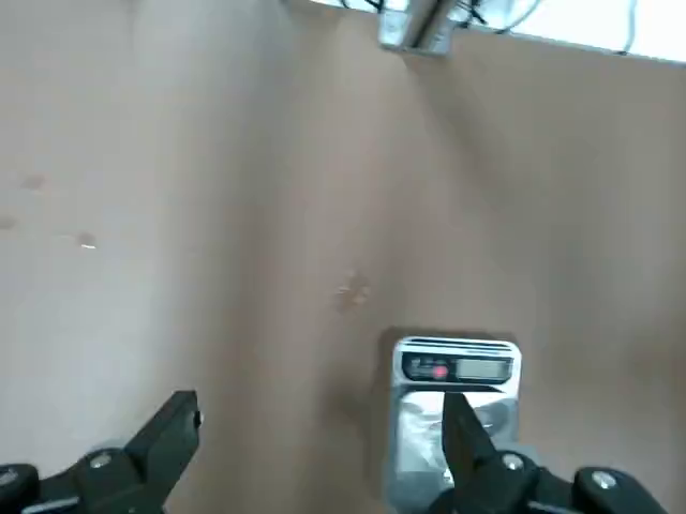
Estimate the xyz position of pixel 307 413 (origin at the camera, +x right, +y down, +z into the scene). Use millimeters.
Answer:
(-43, 172, 473)

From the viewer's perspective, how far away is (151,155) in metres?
0.457

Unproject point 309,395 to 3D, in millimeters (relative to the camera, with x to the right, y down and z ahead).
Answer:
(-41, 151, 474)

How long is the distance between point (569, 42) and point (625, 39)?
0.076 m

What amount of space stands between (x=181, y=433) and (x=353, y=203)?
14.95 inches

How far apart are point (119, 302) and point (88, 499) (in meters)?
0.419

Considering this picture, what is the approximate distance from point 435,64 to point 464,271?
9.85 inches

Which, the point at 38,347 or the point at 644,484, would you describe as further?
the point at 644,484

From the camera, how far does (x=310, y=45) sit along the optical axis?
1.566ft

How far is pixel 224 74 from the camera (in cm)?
46.6

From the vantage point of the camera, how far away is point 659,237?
20.73 inches

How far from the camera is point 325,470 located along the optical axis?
47.5 centimetres

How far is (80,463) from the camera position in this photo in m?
0.097

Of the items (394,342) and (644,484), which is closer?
(394,342)

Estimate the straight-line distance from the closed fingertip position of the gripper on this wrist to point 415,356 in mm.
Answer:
329

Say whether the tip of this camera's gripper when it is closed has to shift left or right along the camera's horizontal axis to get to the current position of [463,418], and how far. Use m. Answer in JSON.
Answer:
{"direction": "right", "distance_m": 0.042}

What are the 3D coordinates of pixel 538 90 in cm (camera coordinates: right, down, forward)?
(23.9, -21.3, 51.0)

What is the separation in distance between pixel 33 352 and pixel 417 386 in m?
0.417

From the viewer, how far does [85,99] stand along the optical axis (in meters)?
0.450

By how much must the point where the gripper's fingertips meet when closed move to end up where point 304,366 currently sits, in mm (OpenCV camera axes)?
(-37, 68, 317)

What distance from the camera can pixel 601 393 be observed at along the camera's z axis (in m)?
0.516

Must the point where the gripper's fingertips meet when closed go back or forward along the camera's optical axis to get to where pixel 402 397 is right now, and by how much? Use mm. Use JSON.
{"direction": "forward", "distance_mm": 311}

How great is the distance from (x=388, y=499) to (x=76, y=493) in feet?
1.474

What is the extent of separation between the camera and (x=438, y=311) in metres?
0.492

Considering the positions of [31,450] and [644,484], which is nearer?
[31,450]
